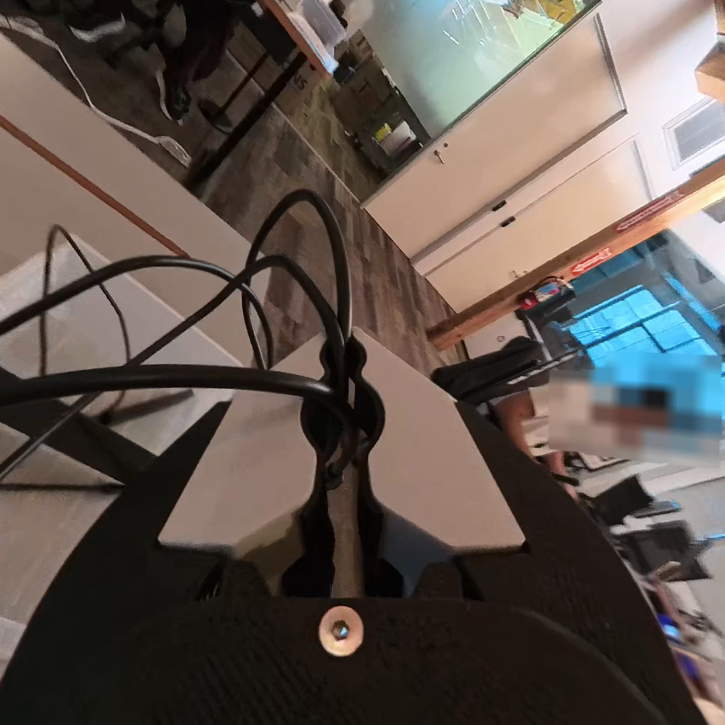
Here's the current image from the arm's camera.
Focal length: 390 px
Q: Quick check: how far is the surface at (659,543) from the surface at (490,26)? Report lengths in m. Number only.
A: 4.78
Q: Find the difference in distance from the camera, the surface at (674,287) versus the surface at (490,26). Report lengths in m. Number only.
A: 1.51
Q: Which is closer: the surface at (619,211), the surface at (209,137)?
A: surface at (209,137)
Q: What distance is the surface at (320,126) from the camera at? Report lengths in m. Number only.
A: 4.37
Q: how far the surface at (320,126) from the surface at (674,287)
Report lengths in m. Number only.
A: 4.50
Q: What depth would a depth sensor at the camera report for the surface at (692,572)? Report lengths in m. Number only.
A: 3.52
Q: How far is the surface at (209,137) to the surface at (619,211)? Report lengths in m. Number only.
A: 4.27
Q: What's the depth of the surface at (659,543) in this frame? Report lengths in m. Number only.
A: 3.74
